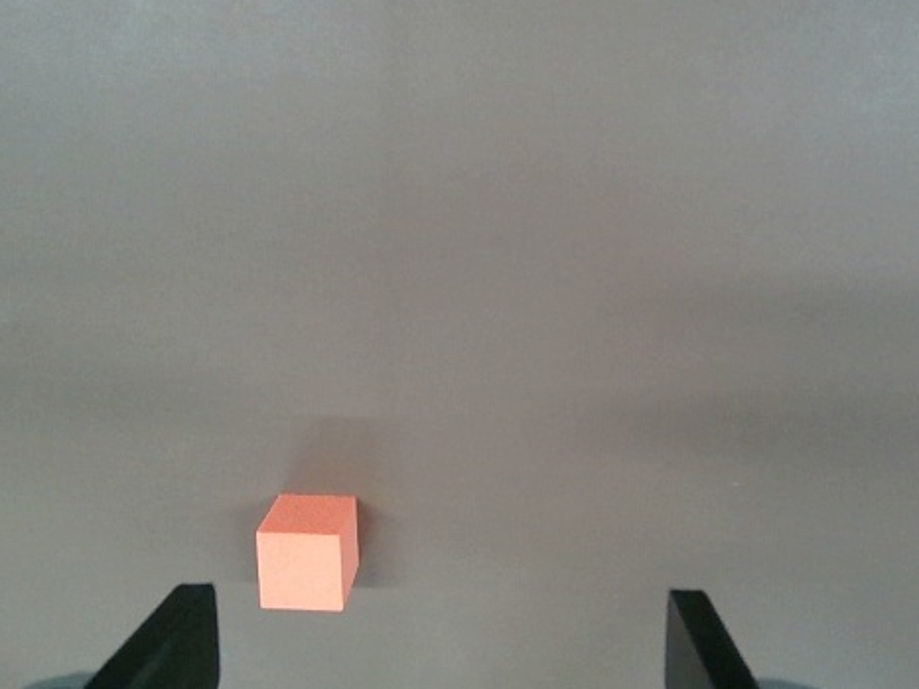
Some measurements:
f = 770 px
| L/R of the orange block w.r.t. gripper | Left. |
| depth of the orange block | 54 cm. |
